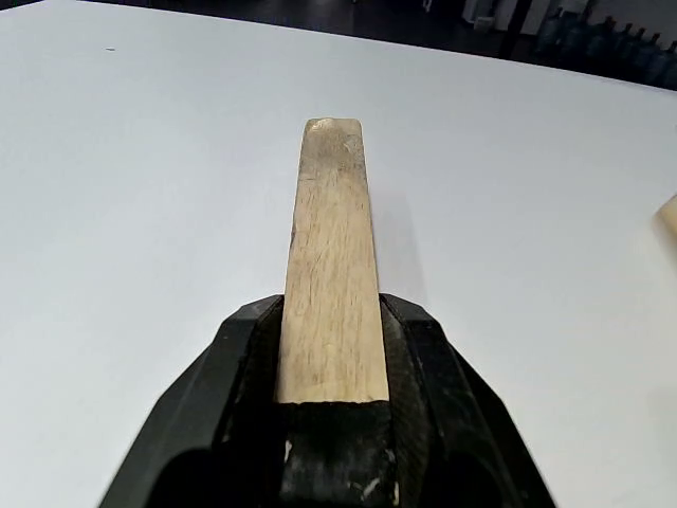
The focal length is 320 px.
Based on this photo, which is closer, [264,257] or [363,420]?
[363,420]

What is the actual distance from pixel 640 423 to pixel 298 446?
116 millimetres

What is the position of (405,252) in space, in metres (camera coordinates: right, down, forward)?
(0.031, -0.011, 0.149)

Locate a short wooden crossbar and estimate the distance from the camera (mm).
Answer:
(331, 286), 96 mm

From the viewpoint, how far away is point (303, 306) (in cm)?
9.2

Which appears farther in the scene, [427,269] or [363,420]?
[427,269]

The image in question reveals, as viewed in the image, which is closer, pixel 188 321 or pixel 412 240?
pixel 188 321

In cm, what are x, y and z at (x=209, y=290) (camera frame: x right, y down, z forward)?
(-5.0, 0.5, 12.5)

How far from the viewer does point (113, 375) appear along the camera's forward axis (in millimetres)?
100

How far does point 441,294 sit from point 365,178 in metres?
0.057

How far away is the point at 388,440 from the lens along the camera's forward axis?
0.232ft

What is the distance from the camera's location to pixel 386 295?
102 mm

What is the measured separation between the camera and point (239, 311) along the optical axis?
8.9 centimetres

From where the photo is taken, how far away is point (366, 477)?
0.067 m

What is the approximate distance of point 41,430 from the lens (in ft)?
0.290

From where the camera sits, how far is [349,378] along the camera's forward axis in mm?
77
